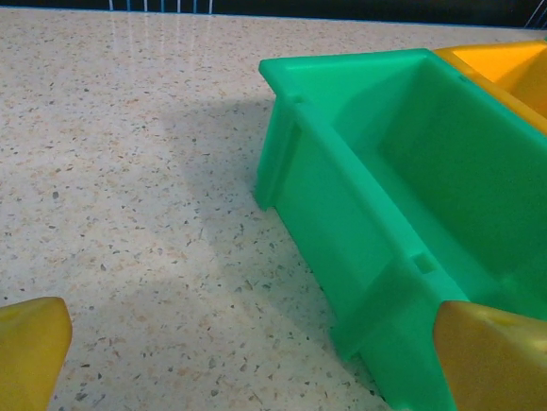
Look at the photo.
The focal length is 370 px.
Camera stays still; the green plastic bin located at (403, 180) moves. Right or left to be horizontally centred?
left
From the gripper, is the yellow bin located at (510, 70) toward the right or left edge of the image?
right
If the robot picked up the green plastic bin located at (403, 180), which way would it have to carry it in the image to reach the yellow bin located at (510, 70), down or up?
up
